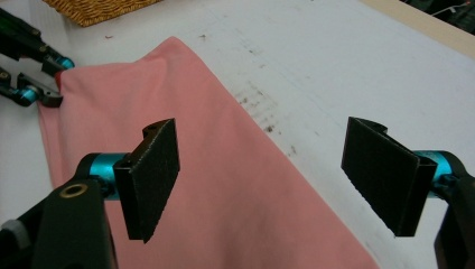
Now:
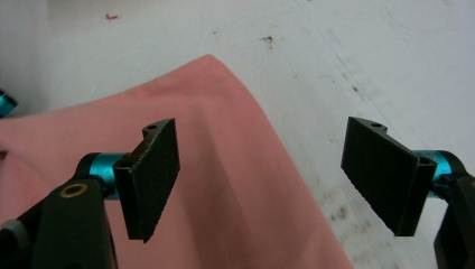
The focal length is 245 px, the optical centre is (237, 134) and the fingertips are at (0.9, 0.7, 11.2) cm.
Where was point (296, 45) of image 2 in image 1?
[218, 37]
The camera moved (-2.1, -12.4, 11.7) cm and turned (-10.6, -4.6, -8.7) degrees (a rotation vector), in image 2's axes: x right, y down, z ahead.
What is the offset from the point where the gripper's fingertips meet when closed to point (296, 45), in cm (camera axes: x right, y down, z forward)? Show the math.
Same point in image 1: (218, 37)
Lens distortion: small
Corrected for the turn = (218, 37) rotated by (10.6, 4.6, 8.7) degrees = (257, -21)
Shift in y = -21 − 45 = -66 px
Pixels from centre = -21 − 134 = -155 px
Depth = (focal length × move down − pixels from centre × move ahead) / shift = (245 × (-12.4) − (-155) × 11.7) / (-66) = (-3038 − (-1813.5)) / (-66) = -1224.5 / (-66) = 18.6 cm
Right of the camera = (x − centre x) × depth / focal length = (296 − 237) × 18.6 / 245 = 4.5 cm
Down from the camera = (y − centre y) × depth / focal length = (45 − 134) × 18.6 / 245 = -6.8 cm
From the fingertips = (right, down, depth) − fingertips = (4.5, -6.8, 18.6) − (0.9, 0.7, 11.2) = (3.6, -7.5, 7.4) cm
If I closed now, would that point be between the fingertips? no
